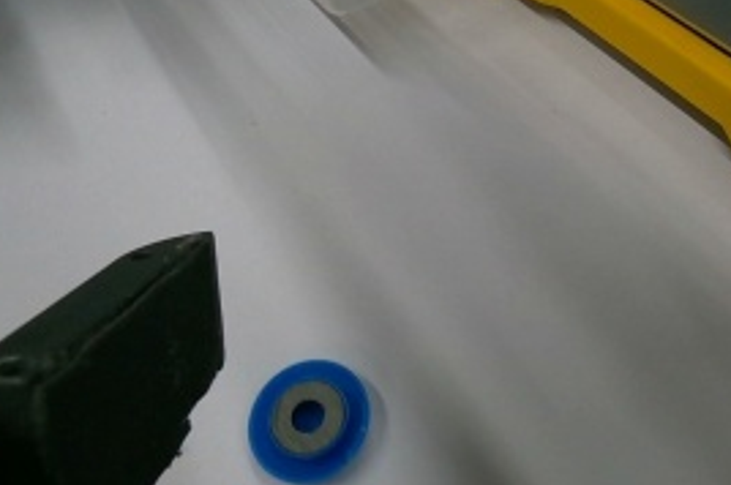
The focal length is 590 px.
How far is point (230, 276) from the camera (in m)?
0.174
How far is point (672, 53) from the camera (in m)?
0.189
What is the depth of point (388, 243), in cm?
17.7
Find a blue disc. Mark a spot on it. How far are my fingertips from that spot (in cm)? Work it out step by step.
Where the fingertips would meet: pixel (495, 252), depth ≈ 11.2 cm
Blue disc: pixel (312, 404), depth ≈ 14.5 cm
Ahead = object depth − fingertip depth = 14.5 − 11.2 = 3.3 cm
Right of the fingertips ≈ -4.2 cm
Down from the fingertips ≈ 4.0 cm
Distance = √(ahead² + right² + down²) = √(3.3² + (-4.2)² + 4.0²) = 6.7 cm
